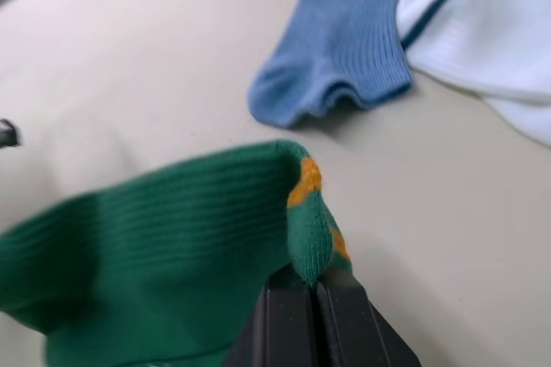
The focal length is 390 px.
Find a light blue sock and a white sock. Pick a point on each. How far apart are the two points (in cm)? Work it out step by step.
Light blue sock: at (340, 49), depth ≈ 21.2 cm
White sock: at (517, 53), depth ≈ 17.4 cm
Difference across the image ≈ 7.8 cm
Depth difference = 21.2 − 17.4 = 3.8 cm
Distance = √(difference across the image² + depth difference²) = √(7.8² + 3.8²) = 8.7 cm
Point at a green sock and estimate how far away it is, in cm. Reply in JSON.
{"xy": [138, 275], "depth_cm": 14.7}
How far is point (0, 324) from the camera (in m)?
0.22
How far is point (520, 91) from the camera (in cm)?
16.6
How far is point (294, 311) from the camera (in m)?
0.07
